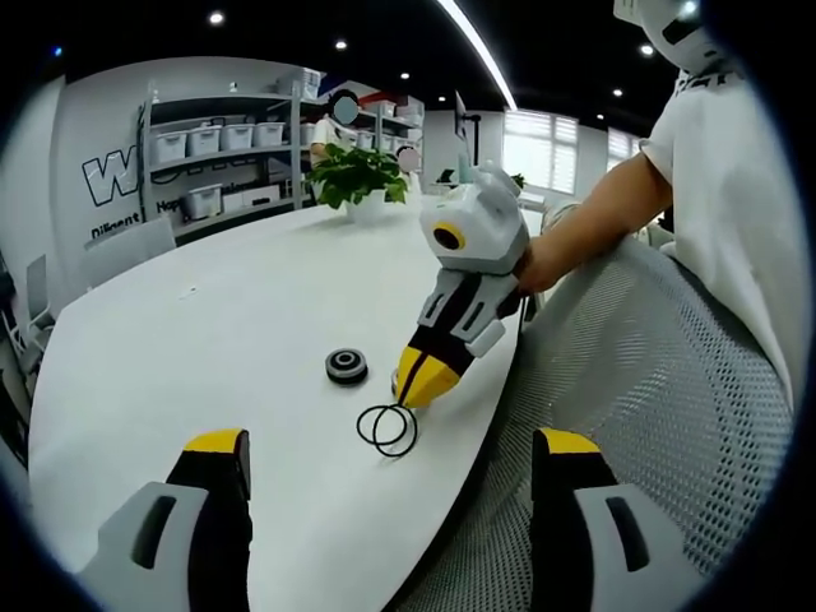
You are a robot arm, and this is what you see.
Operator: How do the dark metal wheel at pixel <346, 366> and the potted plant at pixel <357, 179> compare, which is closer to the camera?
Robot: dark metal wheel
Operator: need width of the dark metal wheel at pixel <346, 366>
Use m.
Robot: 0.041
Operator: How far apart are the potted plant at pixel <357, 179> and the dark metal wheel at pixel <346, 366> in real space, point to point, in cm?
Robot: 75.0
